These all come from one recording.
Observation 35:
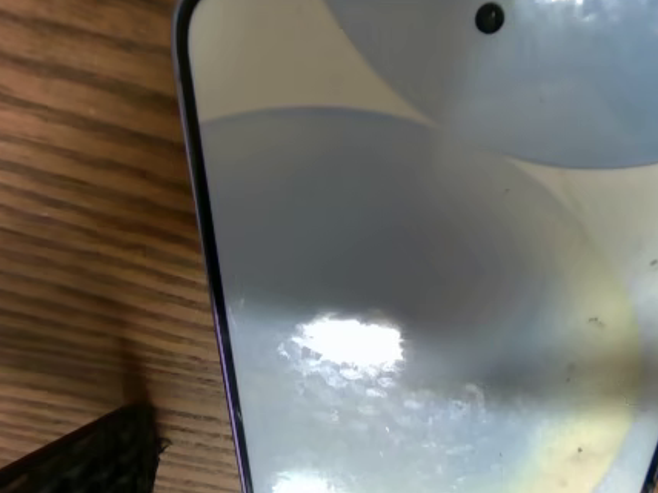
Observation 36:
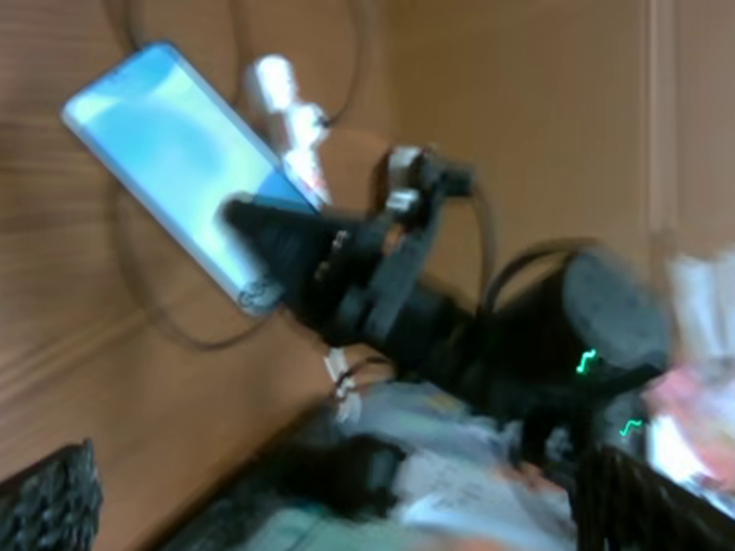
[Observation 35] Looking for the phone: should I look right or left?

Right

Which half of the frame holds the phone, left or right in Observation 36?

Left

